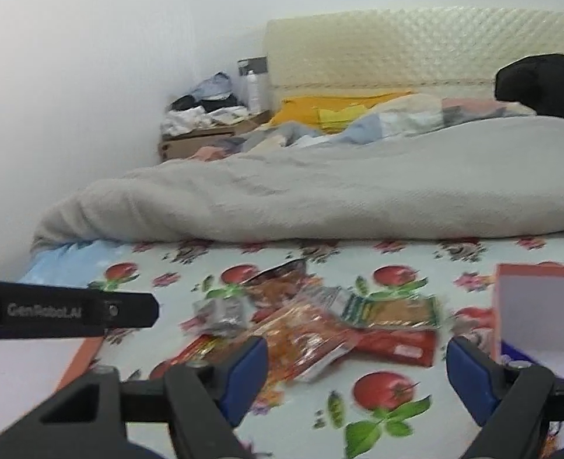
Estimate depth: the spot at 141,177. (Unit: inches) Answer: Approximately 39.1 in.
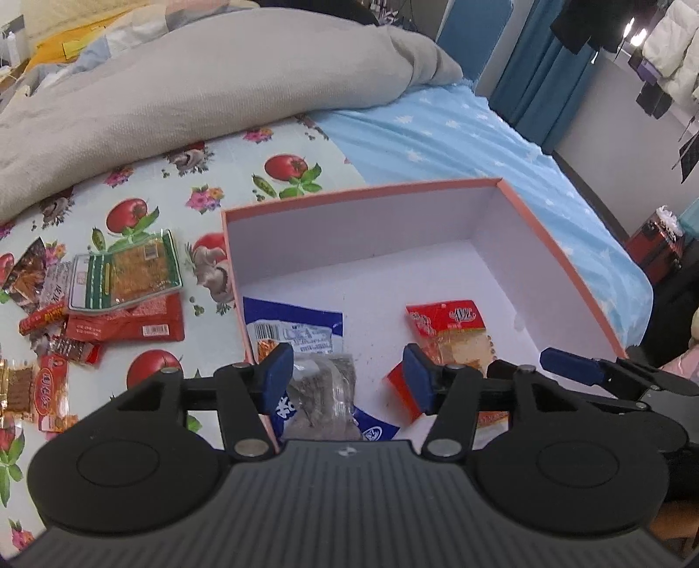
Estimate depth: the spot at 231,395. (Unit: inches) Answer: Approximately 3.2 in.
